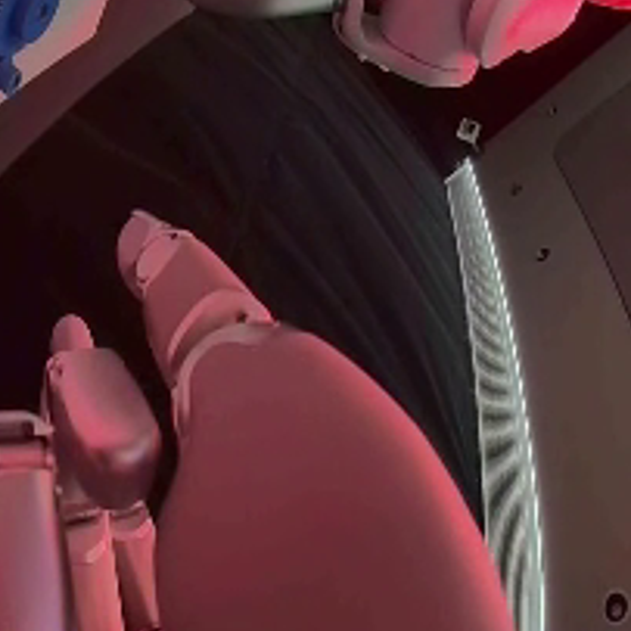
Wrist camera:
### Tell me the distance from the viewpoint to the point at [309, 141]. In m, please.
roughly 1.545m

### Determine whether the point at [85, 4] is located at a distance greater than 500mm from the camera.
no

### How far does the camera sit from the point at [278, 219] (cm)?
roughly 115.0cm

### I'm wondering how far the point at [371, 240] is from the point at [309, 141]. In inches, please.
roughly 14.8in

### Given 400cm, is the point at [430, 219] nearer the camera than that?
yes

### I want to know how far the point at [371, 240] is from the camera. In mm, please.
roughly 1626mm

